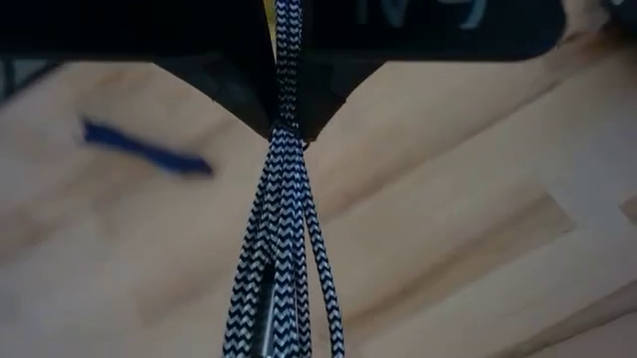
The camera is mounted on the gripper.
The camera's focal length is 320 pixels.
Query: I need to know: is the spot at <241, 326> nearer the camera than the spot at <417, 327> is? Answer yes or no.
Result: Yes.
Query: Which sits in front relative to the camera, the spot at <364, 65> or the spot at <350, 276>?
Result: The spot at <364, 65>.
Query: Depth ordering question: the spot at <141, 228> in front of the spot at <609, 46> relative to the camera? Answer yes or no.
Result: No.
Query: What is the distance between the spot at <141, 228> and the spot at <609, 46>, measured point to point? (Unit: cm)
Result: About 42 centimeters.
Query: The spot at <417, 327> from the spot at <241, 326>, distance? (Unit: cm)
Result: About 18 centimeters.
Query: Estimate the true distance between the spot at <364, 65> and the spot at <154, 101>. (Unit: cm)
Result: About 34 centimeters.
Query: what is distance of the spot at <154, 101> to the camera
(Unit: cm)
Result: About 34 centimeters.
